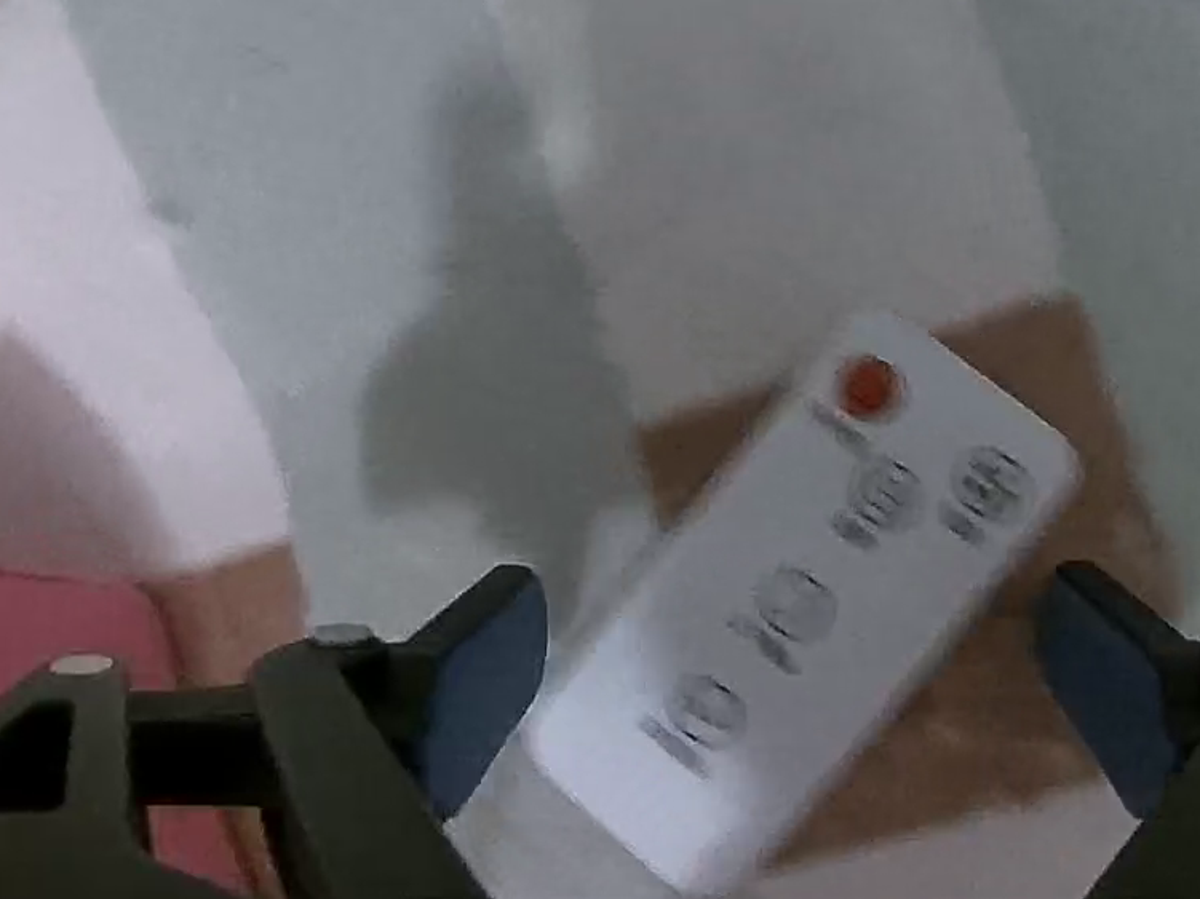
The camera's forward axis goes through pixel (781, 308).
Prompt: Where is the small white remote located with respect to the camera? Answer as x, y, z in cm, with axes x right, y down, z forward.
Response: (1.6, 2.3, 16.3)

